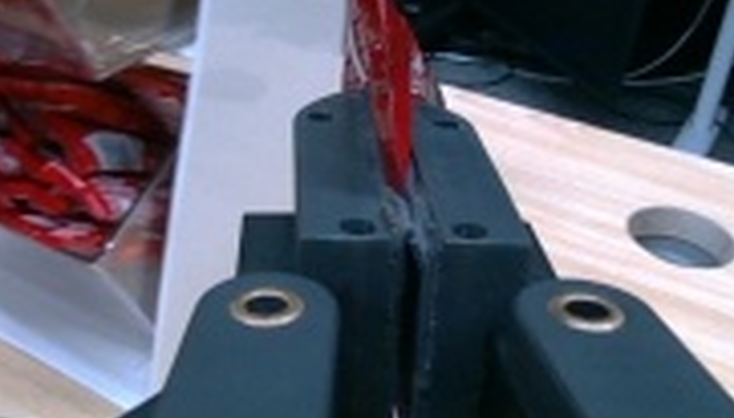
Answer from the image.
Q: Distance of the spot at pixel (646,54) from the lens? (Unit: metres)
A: Its depth is about 1.859 metres.
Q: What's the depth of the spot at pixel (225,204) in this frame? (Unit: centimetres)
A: Close to 30.4 centimetres.
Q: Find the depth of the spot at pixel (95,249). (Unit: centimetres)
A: The spot at pixel (95,249) sits about 25.8 centimetres away.
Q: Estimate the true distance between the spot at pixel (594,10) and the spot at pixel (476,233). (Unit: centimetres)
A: Looks like 167.2 centimetres.
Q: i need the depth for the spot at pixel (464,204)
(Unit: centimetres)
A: The depth is 8.7 centimetres.
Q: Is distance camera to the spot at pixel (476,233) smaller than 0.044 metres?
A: no
